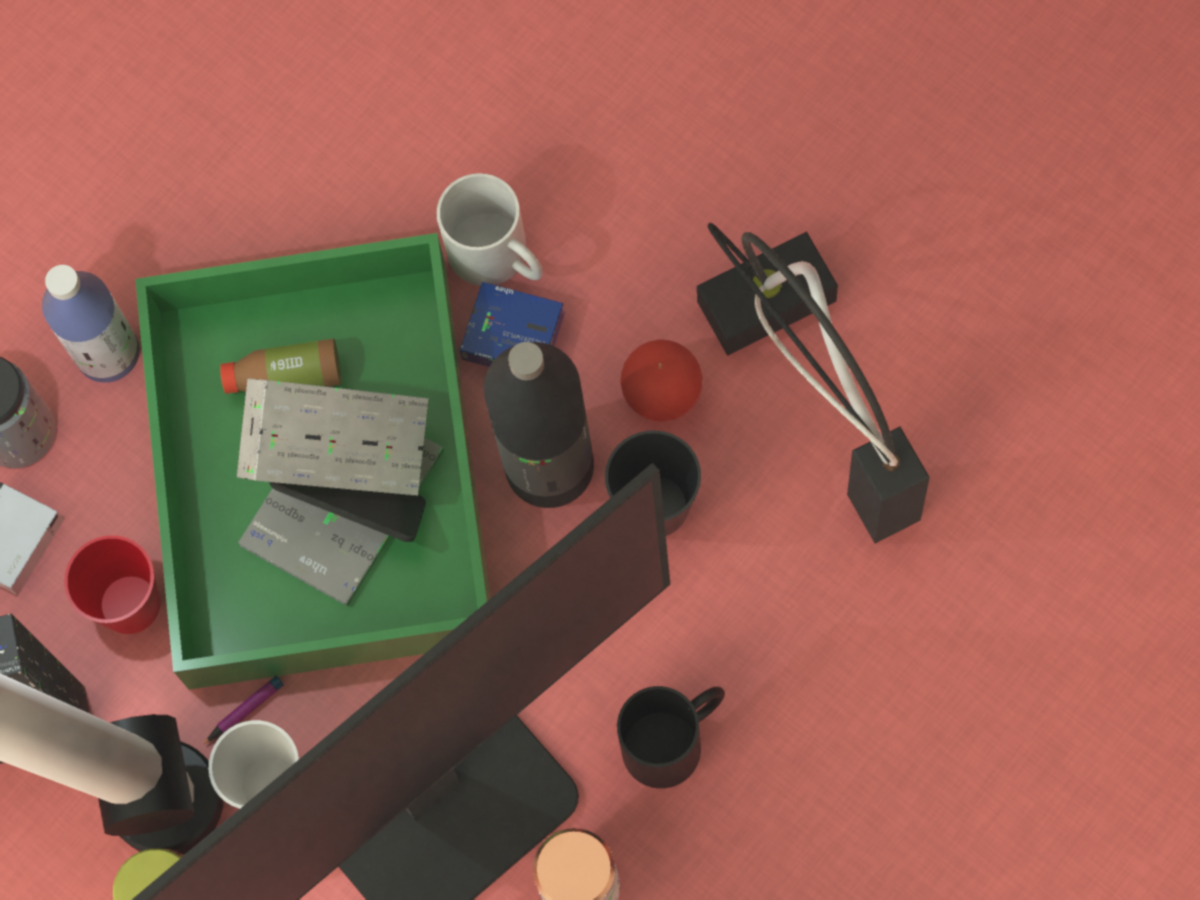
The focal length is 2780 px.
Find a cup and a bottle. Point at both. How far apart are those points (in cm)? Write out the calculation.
Cup: pixel (113, 584), depth ~ 271.3 cm
Bottle: pixel (540, 423), depth ~ 249.0 cm
Gap across the image ~ 44.8 cm
Depth gap = 271.3 - 249.0 = 22.3 cm
Straight-line distance = sqrt(gap across the image**2 + depth gap**2) = sqrt(44.8**2 + 22.3**2) = 50.0 cm
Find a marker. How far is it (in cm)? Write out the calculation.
Pixel: (246, 707)
Edges: (204, 743), (279, 680)
Apparent span = sqrt((279 - 204)**2 + (743 - 680)**2) = 98 px
Actual span ~ 9.3 cm
Depth = focal length * actual span / apparent span = 2780 * 9.3 / 98 = 263.8 cm
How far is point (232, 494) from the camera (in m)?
2.736
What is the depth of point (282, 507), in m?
2.717
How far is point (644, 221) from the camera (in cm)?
280.6
